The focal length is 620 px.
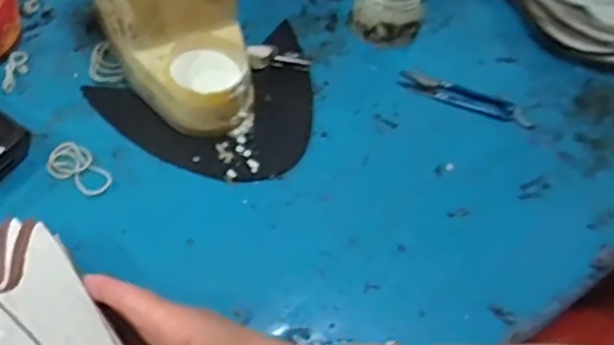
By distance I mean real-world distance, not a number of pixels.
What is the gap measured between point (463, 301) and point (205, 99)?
0.25 meters

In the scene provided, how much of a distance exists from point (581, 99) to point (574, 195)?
0.12m

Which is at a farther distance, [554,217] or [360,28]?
[360,28]

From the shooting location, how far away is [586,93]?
63.8 centimetres

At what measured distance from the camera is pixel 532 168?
0.57 meters

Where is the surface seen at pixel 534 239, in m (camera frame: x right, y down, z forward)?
(0.182, 0.055, 0.525)

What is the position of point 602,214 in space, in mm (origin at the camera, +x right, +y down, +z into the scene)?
(246, 37, 554)

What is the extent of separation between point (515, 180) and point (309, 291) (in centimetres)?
21.6

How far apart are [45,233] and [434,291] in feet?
0.94

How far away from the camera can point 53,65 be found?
0.55 m

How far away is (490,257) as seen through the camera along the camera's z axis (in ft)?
1.66

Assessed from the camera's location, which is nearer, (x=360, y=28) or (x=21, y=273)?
(x=21, y=273)

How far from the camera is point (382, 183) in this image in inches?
20.96

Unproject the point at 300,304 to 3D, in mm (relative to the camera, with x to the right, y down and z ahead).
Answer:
(-5, 97, 454)

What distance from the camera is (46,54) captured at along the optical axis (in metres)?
0.56

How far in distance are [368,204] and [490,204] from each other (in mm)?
106

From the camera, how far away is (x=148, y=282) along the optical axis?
44.3cm

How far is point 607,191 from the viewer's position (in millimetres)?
569

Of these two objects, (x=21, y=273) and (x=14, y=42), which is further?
(x=14, y=42)

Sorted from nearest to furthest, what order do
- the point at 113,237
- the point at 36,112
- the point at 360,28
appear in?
1. the point at 113,237
2. the point at 36,112
3. the point at 360,28

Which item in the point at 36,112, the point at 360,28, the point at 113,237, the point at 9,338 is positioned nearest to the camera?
the point at 9,338

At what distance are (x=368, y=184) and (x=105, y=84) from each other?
0.25 m

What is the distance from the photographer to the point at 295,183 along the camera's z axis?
0.51 meters
